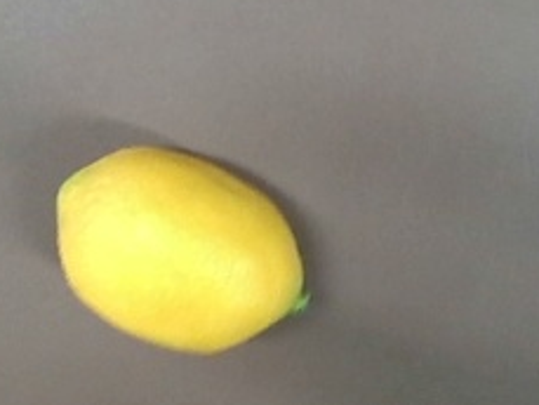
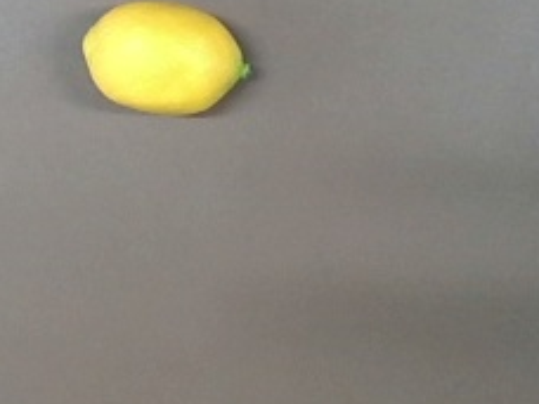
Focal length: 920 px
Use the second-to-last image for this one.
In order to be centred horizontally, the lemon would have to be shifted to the right.
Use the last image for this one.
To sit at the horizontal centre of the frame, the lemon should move right.
